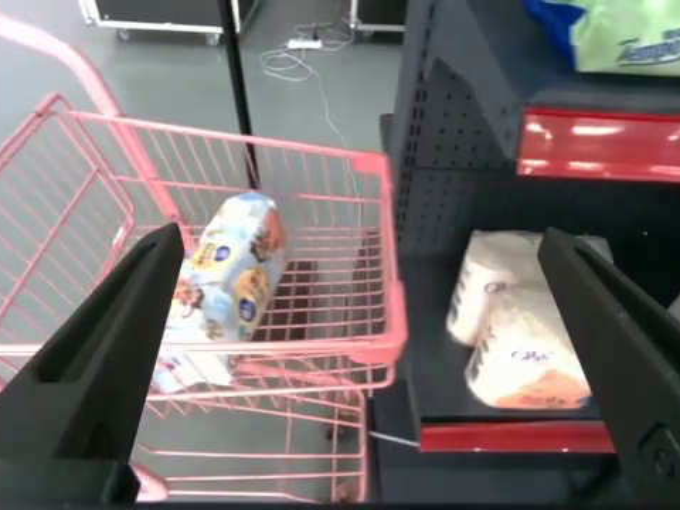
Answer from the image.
> which of the spot at 496,350 and the spot at 272,74 does the camera see from farther away
Options: the spot at 496,350 | the spot at 272,74
the spot at 272,74
> Where along the depth axis is the spot at 669,46, counting from the camera?
Options: 10.5 in | 21.5 in
10.5 in
> whats closer to the camera the spot at 337,70 or the spot at 435,383
Options: the spot at 337,70 | the spot at 435,383
the spot at 435,383
> What's the camera depth reading for the spot at 616,218?
Options: 27.0 in | 13.2 in | 6.4 in | 3.1 in
27.0 in
